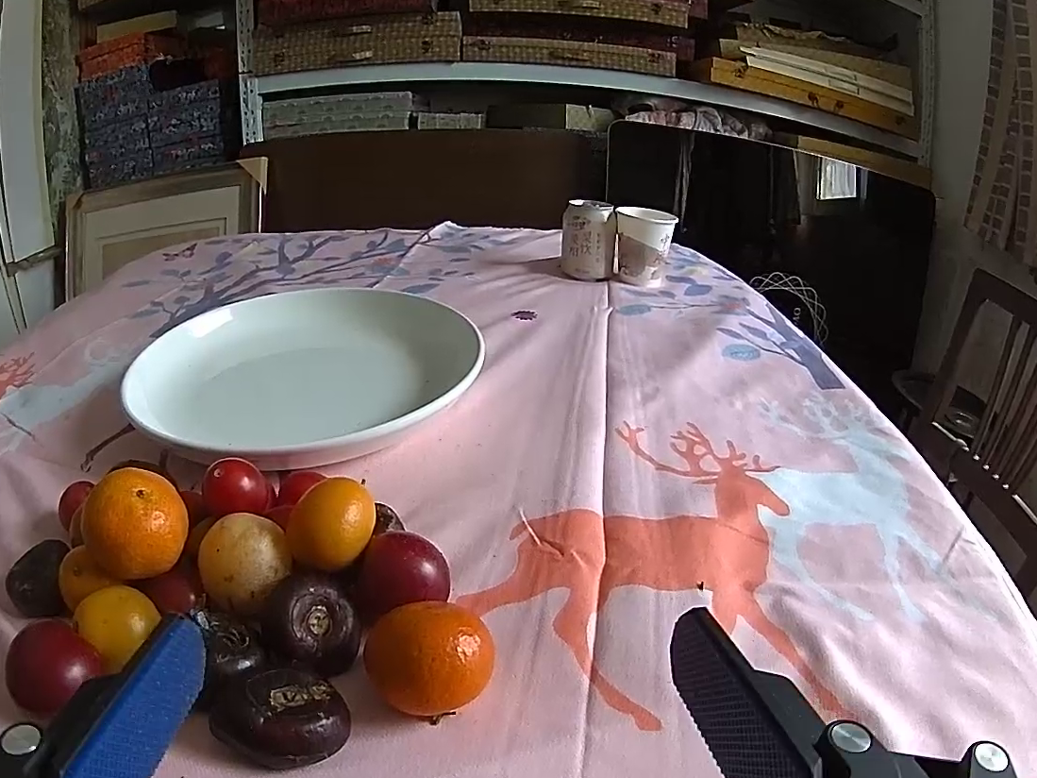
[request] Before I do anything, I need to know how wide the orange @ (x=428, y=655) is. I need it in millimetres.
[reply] 43 millimetres
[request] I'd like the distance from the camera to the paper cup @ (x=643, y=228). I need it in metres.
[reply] 0.595 metres
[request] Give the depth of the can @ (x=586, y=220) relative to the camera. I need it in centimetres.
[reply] 61.7 centimetres
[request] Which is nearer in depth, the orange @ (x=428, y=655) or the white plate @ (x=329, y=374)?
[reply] the orange
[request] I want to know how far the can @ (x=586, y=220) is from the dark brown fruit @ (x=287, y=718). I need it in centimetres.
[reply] 61.0 centimetres
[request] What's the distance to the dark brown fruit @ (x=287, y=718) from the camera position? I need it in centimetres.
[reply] 16.6 centimetres
